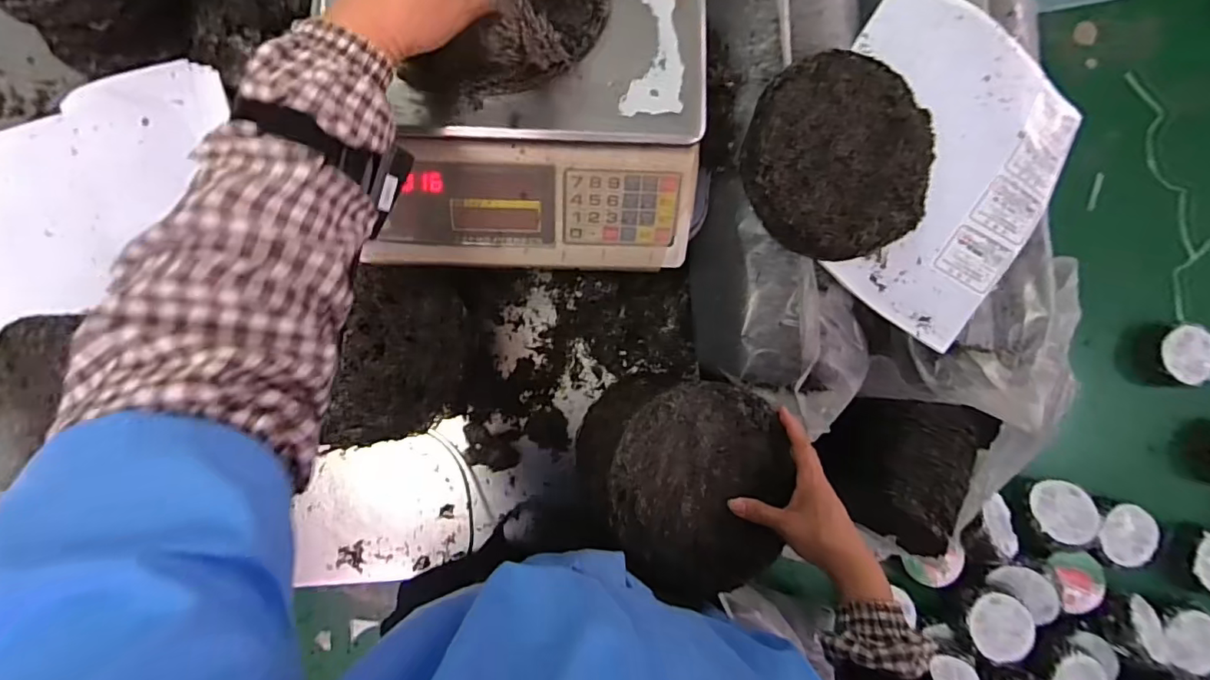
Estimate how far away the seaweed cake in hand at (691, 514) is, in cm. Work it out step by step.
Edge pixels: (699, 380), (699, 606)
True span ≈ 22.2 cm
Apparent span = 606 - 380 = 226 px
Focal length ≈ 550 px
Depth = focal length * true span / apparent span = 550 * 22.2 / 226 = 54.0 cm
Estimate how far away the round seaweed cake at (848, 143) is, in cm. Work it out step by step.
Edge pixels: (836, 49), (836, 261)
True span ≈ 22.0 cm
Apparent span = 261 - 49 = 212 px
Depth = focal length * true span / apparent span = 550 * 22.0 / 212 = 57.1 cm
